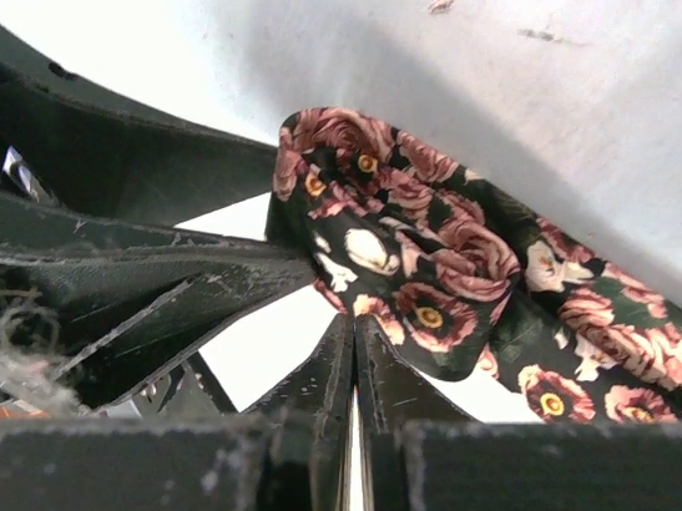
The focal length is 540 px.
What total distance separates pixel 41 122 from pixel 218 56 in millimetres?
85

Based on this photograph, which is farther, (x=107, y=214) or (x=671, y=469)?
(x=107, y=214)

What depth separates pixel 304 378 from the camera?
0.10 meters

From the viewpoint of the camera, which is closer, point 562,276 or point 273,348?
point 562,276

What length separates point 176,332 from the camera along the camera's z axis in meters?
0.17

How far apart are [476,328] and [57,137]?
14.0 cm

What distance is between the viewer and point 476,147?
15.7 centimetres

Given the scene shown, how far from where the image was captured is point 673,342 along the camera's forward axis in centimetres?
12.8

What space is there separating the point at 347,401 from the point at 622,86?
0.324ft

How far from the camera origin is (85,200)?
0.618ft

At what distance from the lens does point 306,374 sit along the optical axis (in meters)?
0.10

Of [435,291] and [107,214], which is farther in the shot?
[107,214]

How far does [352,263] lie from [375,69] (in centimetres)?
6.5

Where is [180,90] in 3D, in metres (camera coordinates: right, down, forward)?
(-0.075, -0.077, 0.253)

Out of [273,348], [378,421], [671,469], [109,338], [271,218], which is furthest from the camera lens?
[273,348]

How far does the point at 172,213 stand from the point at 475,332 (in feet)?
0.39

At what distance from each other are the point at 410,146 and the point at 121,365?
0.11 meters

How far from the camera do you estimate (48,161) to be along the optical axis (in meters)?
0.17

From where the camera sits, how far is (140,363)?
0.17m

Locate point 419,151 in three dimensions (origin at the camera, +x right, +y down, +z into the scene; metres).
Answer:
(0.024, -0.032, 0.166)

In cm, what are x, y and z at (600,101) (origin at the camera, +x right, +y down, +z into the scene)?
(6.4, -3.8, 12.9)

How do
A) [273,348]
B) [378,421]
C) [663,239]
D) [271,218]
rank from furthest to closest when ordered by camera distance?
[273,348], [271,218], [663,239], [378,421]

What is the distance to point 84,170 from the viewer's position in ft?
0.59
